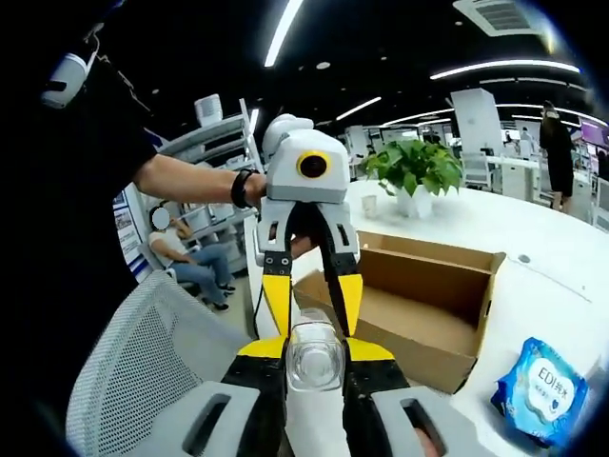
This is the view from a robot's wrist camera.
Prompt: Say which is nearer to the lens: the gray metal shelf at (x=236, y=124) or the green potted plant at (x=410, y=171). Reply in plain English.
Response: The green potted plant is the nearer one.

